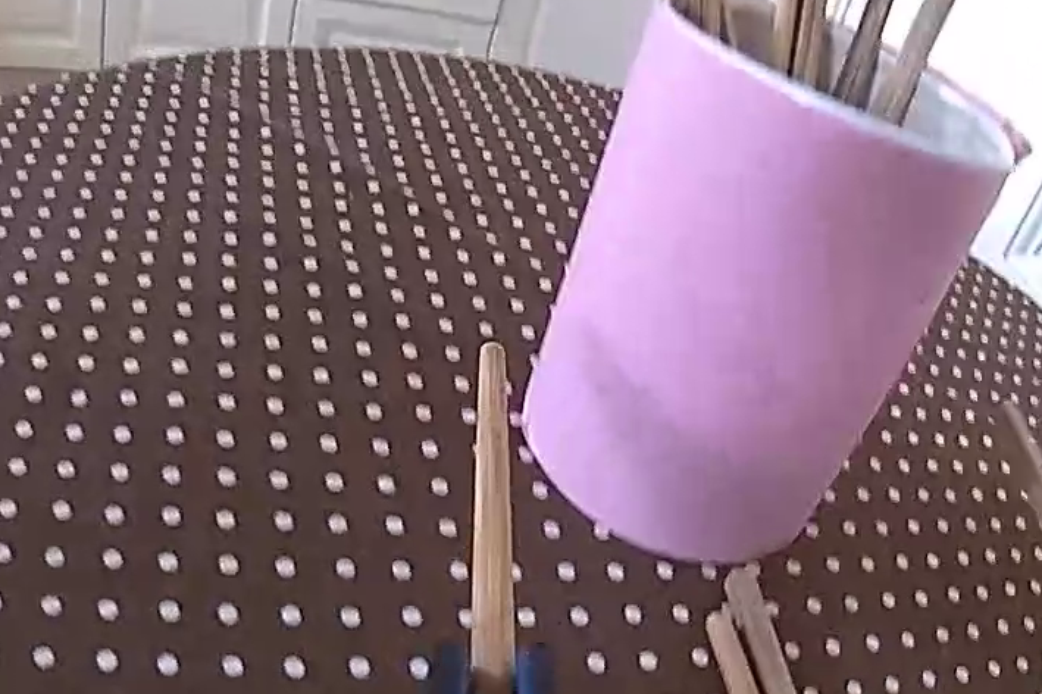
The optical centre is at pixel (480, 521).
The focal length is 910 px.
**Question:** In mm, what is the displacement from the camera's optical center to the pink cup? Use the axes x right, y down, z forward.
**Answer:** [47, -33, 151]

